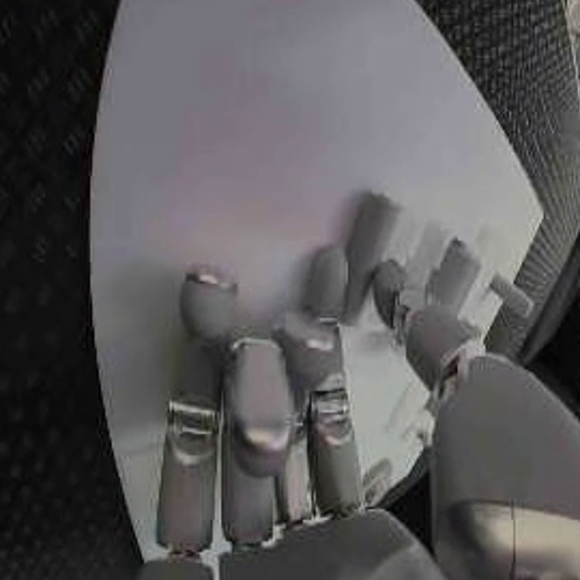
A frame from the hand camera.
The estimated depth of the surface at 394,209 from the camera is 0.12 m.
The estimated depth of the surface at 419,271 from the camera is 0.16 m.
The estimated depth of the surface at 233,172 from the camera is 0.09 m.
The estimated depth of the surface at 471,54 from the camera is 0.11 m.
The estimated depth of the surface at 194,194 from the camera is 0.09 m.
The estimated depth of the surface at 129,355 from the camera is 0.10 m.
